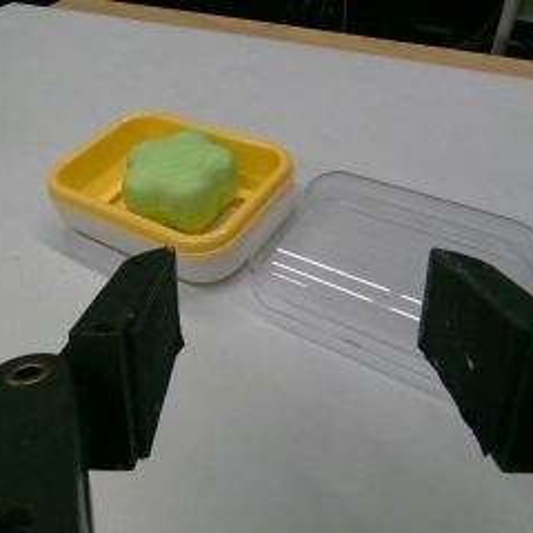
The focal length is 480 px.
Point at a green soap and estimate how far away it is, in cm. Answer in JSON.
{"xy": [178, 180], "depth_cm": 25.2}
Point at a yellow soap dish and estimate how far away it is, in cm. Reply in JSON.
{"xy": [245, 223], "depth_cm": 24.4}
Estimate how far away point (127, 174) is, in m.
0.26
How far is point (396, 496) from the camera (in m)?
0.18
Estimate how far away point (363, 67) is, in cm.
41.6
